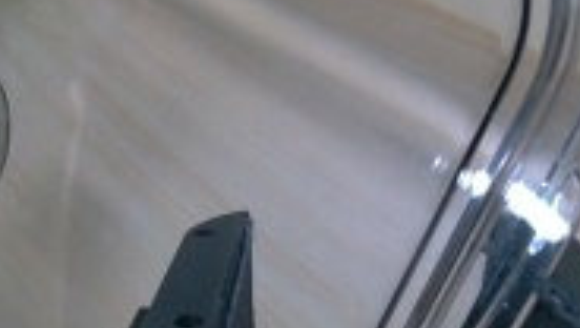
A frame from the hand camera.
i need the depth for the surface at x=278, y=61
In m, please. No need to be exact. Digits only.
0.21
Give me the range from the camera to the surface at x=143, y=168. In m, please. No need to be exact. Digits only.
0.22
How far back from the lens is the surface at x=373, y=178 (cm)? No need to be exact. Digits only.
18
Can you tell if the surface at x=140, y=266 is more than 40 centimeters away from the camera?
No
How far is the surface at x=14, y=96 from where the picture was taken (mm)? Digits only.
268
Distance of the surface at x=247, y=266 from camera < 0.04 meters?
No
